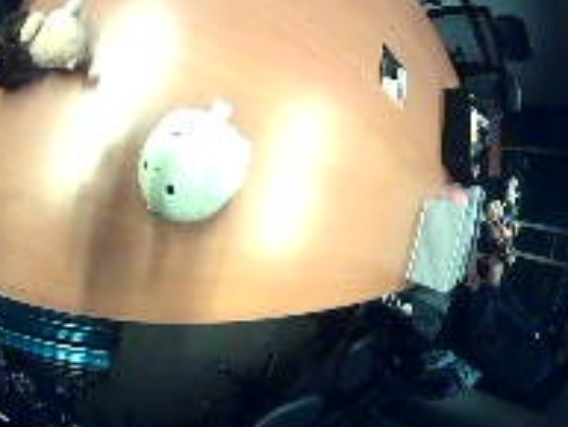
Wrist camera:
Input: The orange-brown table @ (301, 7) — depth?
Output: 0.348m.
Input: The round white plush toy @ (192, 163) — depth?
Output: 0.188m.
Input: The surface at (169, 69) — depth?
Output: 0.247m.
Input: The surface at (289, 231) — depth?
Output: 0.420m.
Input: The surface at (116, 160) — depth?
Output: 0.233m.
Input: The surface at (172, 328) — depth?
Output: 1.030m.
